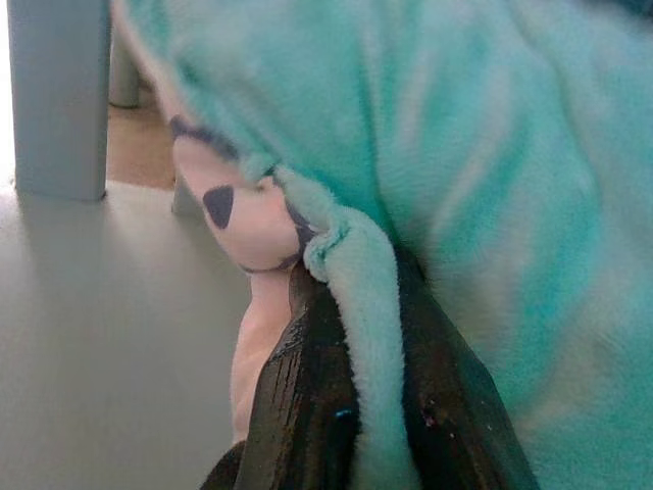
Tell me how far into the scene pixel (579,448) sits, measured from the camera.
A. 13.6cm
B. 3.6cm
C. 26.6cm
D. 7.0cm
D
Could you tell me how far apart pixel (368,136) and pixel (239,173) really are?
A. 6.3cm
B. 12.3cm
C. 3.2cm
C
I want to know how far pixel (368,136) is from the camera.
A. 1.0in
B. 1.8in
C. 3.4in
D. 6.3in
C
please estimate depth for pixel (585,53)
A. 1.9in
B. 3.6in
B
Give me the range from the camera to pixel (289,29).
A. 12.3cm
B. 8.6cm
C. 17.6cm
B
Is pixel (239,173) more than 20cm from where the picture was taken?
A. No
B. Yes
A
